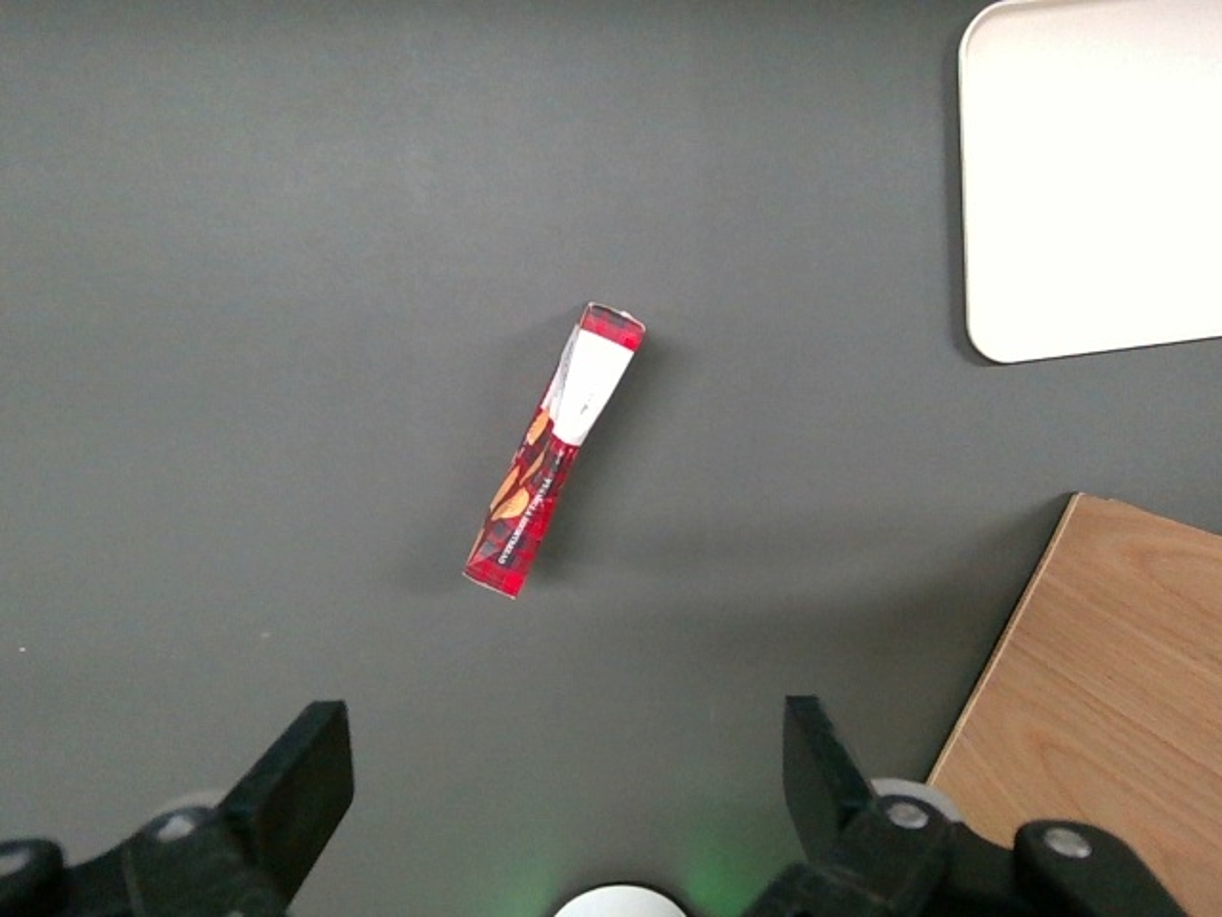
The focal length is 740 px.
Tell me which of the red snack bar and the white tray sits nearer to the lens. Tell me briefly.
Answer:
the red snack bar
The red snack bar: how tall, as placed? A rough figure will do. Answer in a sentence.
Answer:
It's 116 millimeters tall.
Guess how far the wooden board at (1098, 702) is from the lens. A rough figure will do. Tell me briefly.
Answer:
Estimated at 502 millimeters.
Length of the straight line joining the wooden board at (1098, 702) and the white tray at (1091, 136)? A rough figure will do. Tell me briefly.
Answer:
Estimated: 418 millimeters.
